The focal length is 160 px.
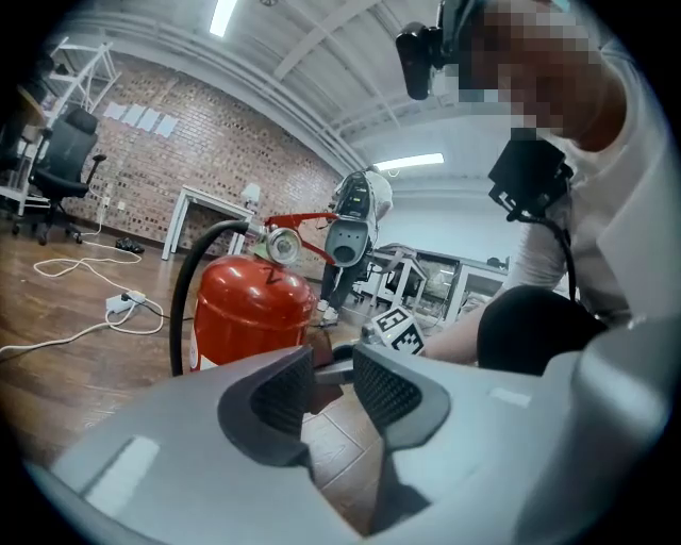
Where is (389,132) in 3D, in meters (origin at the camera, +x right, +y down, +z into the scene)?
(0.689, -1.881, 1.729)

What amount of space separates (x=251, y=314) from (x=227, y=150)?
241.7 cm

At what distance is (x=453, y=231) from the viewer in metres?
2.506

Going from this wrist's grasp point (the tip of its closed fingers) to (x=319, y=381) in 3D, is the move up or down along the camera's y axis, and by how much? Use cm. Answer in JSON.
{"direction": "down", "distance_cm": 11.2}

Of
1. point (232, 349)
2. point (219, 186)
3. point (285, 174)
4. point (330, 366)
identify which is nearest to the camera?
point (232, 349)

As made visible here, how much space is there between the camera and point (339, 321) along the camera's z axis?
1.221 metres

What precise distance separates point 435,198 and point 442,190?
2.128 ft

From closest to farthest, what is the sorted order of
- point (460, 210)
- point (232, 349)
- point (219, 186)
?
point (232, 349), point (219, 186), point (460, 210)

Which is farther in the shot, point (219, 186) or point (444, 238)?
point (444, 238)

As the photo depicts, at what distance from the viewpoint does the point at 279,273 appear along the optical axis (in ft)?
0.425

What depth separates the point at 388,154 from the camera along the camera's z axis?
94.81 inches

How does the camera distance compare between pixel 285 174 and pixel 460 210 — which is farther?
pixel 460 210

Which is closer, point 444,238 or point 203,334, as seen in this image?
point 203,334

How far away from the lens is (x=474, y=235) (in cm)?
227.2

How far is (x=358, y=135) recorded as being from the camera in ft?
6.948

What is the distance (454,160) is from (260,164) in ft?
9.731

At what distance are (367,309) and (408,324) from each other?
6.272 feet

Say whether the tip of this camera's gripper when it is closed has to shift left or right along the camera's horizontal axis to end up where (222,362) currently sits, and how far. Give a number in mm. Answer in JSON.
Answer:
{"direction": "left", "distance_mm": 94}

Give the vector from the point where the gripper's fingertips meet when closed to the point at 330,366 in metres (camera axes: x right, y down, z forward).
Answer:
(-0.021, 0.092, 0.113)

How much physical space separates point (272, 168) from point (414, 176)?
97.91 inches

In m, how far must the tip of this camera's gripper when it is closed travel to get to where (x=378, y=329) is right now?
0.143

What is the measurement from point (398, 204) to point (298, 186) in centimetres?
217.0

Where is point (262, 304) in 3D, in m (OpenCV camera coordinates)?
(-0.054, 0.024, 0.105)

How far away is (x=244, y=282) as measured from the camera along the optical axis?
0.107 metres

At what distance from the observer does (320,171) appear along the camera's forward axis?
2508mm

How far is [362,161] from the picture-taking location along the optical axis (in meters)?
2.434

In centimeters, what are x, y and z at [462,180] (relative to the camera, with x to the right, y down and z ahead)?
(210.5, -155.1, 213.6)
